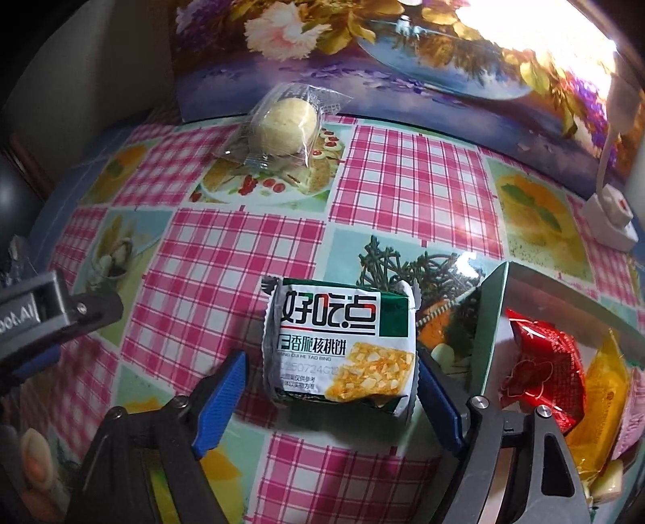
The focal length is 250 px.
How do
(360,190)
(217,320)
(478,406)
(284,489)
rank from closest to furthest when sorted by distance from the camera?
(478,406) < (284,489) < (217,320) < (360,190)

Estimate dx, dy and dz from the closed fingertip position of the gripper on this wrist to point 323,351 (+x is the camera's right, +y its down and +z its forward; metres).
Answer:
(-0.003, -0.009, -0.032)

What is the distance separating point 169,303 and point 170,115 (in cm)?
33.3

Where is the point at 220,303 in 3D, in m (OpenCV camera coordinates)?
(-0.062, 0.011, 0.136)

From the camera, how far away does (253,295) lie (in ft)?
0.45

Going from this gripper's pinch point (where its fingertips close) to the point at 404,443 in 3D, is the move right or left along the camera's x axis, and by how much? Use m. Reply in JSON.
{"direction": "right", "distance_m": 0.038}

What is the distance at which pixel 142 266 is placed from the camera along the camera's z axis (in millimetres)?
151

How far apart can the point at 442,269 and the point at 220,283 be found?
0.13m

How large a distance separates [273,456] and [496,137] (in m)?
0.31

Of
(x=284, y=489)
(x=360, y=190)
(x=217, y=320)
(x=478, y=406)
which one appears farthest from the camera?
(x=360, y=190)

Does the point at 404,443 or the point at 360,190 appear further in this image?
the point at 360,190

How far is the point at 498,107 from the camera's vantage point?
0.480 ft

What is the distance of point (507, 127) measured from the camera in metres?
0.16

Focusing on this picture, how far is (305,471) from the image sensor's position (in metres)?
0.10

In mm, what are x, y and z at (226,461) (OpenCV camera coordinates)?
(-54, 96, 100)

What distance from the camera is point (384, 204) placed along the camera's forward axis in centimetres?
15.6

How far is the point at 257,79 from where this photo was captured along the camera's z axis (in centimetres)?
18.6

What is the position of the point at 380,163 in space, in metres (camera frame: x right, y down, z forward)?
(0.042, -0.093, 0.173)

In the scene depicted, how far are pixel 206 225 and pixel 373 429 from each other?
16.7 centimetres

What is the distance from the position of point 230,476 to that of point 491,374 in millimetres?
153

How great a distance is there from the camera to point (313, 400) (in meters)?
0.09

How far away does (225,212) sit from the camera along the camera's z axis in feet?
0.53

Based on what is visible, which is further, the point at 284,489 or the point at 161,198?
the point at 161,198

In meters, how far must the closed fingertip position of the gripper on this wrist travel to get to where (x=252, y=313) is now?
0.05

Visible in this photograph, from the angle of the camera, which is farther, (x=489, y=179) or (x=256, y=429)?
(x=489, y=179)

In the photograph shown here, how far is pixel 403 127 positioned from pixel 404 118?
0.01 meters

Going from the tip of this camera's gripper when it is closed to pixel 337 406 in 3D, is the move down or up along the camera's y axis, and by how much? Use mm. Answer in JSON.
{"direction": "down", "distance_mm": 24}
